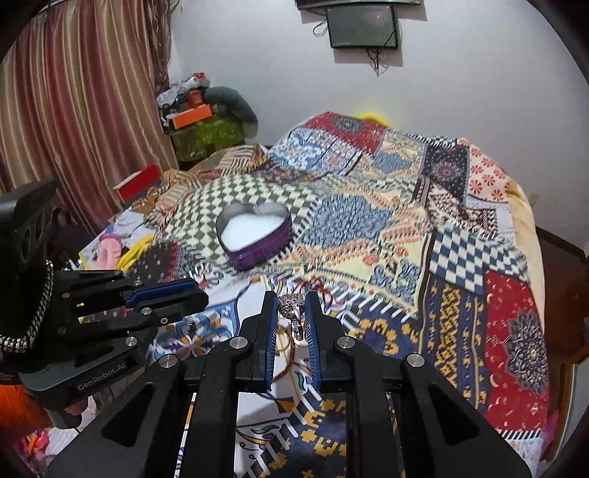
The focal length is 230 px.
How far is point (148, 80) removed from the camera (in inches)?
48.98

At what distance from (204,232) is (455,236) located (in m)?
0.346

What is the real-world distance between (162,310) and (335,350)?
111 mm

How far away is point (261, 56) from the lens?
1.194m

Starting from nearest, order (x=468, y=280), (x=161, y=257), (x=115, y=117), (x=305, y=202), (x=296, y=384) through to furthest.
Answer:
(x=296, y=384), (x=468, y=280), (x=161, y=257), (x=305, y=202), (x=115, y=117)

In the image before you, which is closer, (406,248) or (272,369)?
(272,369)

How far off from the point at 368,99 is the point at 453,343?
1.396 m

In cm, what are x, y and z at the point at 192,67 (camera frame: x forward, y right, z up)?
(146.7, -85.3, 159.4)

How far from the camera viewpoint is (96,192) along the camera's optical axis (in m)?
1.222

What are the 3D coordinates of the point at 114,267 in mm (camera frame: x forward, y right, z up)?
(556, -534, -74)

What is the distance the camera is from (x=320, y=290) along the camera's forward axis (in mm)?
198

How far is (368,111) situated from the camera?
1.165m

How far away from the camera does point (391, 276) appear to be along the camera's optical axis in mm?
203

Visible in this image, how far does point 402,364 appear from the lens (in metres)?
0.065

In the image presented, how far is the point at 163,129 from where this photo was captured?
1481mm

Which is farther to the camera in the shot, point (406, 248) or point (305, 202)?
point (305, 202)

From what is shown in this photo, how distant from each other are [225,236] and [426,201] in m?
0.343

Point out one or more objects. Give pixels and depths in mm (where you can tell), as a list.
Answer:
- striped curtain [74, 128]
- purple heart-shaped tin [254, 231]: 289 mm
- silver stone-set ring [290, 311]
